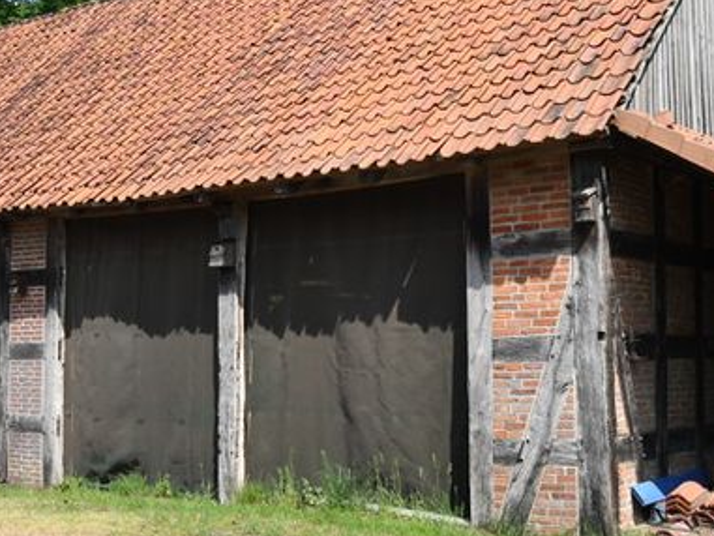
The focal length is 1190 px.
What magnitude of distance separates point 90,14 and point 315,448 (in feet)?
31.3

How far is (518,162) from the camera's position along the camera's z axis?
29.9 feet

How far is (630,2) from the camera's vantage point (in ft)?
31.9

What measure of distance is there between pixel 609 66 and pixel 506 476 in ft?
10.5

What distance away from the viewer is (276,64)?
497 inches

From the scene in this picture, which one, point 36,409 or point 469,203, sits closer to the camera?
point 469,203

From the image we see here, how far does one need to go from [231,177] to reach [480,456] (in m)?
3.36

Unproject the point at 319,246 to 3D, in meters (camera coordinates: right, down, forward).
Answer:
(-0.32, -0.19, 10.54)

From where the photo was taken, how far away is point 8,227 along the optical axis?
13.2 metres

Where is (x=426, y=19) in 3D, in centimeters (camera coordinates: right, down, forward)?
(69, -246, 1171)

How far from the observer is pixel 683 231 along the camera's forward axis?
33.4ft

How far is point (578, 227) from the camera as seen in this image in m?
8.78

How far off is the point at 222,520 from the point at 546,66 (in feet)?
14.8

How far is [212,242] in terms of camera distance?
11.4m

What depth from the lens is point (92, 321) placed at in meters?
12.4

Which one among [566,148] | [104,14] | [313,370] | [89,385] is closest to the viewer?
[566,148]

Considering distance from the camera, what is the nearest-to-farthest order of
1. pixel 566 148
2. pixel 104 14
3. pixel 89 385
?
pixel 566 148
pixel 89 385
pixel 104 14

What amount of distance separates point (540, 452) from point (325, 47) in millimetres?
5363

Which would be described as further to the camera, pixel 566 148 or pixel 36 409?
pixel 36 409

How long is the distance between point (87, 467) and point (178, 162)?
3.40m

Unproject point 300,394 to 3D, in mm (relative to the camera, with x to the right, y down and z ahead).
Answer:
(-491, 1117, 10622)

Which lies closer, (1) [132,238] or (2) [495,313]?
(2) [495,313]

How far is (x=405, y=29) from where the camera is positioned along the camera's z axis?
11766 millimetres
